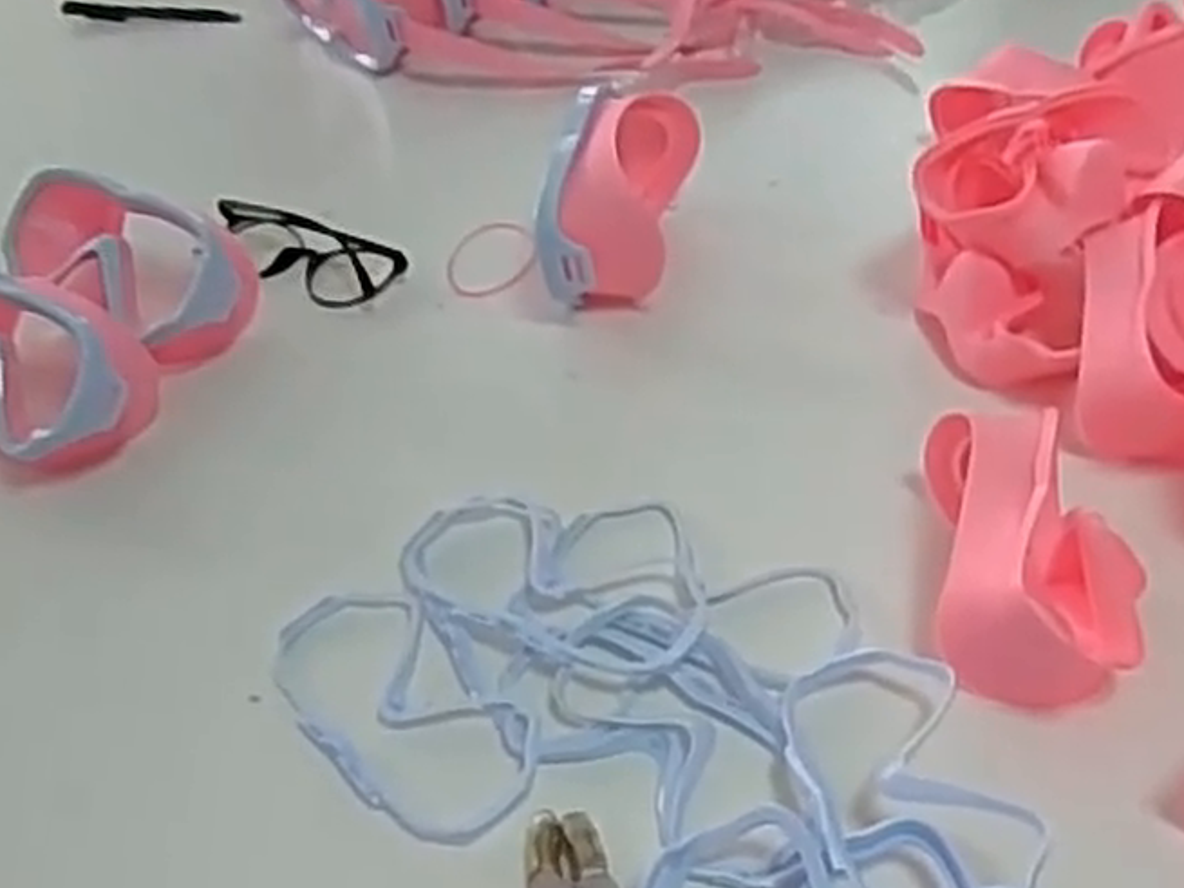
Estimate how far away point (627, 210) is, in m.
0.724
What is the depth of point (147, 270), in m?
0.724
